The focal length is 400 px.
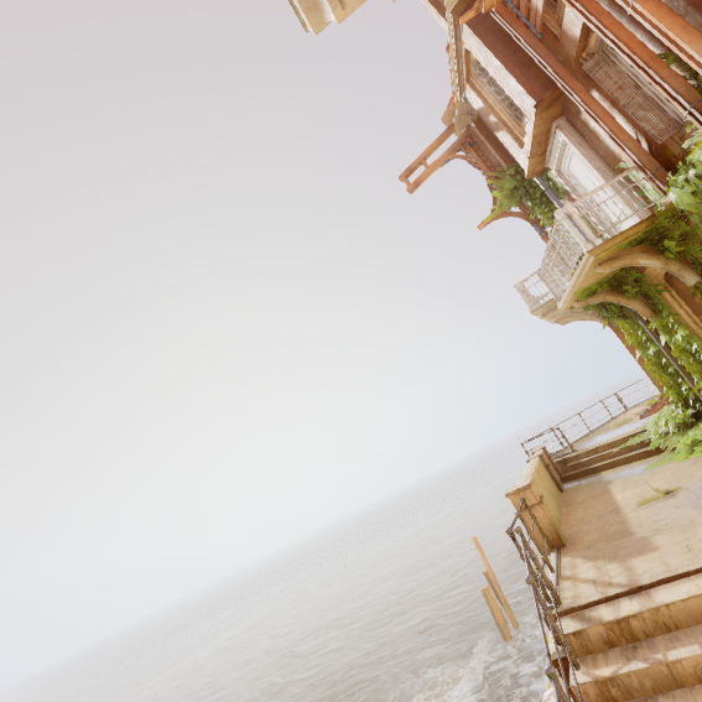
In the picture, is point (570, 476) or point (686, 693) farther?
point (570, 476)

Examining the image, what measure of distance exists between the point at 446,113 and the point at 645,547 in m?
15.3

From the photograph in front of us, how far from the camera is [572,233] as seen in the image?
26.6ft

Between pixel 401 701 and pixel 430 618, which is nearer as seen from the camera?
pixel 401 701

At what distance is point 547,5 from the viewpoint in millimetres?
8636

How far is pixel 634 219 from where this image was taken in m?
9.10

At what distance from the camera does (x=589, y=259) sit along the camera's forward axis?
26.2 feet

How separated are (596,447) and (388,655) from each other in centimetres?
2713

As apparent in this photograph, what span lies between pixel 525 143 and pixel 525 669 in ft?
78.8

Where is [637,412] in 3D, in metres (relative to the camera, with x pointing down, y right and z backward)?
(2.63, 12.13, -16.56)

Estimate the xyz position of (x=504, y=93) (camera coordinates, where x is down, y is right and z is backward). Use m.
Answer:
(-7.55, 4.53, -11.59)

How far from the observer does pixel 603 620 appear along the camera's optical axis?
14.4 feet

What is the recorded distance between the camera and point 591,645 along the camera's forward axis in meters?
4.39

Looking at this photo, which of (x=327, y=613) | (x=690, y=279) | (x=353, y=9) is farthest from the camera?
(x=327, y=613)

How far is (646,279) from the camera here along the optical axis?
9.62 metres

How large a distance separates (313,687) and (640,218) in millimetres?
38142

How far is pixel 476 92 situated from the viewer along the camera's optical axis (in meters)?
12.3

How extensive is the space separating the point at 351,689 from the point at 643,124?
34899 millimetres

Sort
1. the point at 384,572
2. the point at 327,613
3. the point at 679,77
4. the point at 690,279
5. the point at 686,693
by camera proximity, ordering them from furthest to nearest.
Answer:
the point at 384,572, the point at 327,613, the point at 690,279, the point at 679,77, the point at 686,693

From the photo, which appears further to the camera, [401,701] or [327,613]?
[327,613]

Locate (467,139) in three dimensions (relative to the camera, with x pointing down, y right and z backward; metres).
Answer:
(-8.20, 4.54, -15.32)

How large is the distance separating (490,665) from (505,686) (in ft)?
8.70

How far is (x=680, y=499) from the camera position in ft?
21.6
